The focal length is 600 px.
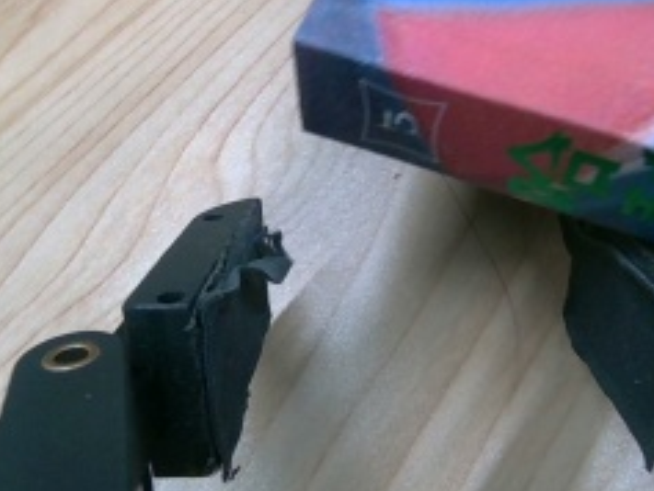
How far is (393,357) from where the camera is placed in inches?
4.11

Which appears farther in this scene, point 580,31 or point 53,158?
point 53,158

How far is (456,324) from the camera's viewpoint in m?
0.11

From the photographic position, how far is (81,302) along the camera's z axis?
116 millimetres

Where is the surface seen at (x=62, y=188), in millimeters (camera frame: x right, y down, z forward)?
(-55, -12, 130)

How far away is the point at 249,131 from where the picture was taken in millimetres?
132

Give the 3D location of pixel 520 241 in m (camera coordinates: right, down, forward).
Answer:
(0.037, -0.001, 0.113)

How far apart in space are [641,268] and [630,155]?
14 mm

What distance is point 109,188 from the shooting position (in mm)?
128

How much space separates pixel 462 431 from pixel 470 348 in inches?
0.57

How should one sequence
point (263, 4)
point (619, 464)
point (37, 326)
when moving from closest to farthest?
point (619, 464)
point (37, 326)
point (263, 4)

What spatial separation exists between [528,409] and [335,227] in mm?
49

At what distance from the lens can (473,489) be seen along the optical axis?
9.3 centimetres

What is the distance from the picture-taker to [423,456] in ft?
0.32

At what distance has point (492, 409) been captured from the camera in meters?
0.10

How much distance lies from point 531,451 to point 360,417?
0.03 m

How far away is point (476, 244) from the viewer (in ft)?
0.37

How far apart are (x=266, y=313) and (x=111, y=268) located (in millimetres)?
45

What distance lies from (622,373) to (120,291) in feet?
0.29

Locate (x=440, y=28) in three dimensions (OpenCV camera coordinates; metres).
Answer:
(0.012, -0.023, 0.063)

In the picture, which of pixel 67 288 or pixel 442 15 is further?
pixel 67 288

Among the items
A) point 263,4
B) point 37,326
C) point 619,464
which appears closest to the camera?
point 619,464

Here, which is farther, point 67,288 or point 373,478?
point 67,288
